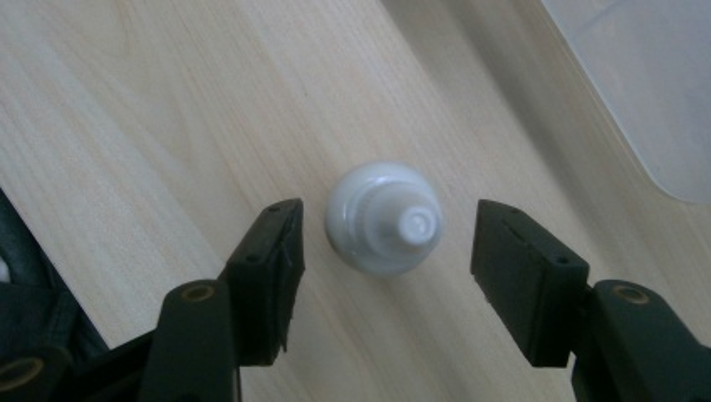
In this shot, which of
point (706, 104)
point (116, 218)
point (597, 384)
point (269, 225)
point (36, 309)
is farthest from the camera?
point (36, 309)

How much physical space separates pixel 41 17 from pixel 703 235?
0.279 m

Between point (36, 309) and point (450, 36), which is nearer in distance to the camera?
point (450, 36)

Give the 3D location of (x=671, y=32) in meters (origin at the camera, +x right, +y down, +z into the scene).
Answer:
(0.135, -0.072, 0.154)

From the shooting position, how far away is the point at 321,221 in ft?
0.465

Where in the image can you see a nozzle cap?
(386,220)

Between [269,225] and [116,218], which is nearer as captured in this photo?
[269,225]

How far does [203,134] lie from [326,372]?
0.103 metres

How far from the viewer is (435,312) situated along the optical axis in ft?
0.479

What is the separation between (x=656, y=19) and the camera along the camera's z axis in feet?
0.504

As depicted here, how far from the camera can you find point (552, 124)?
5.90 inches

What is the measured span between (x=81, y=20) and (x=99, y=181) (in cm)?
6.0

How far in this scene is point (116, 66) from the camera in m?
0.135

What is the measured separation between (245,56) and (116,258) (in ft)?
0.297

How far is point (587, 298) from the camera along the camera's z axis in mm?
69

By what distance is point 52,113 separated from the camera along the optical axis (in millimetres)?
134

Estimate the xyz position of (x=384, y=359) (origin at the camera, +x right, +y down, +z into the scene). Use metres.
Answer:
(0.012, 0.063, 0.144)

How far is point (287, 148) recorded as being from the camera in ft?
0.462
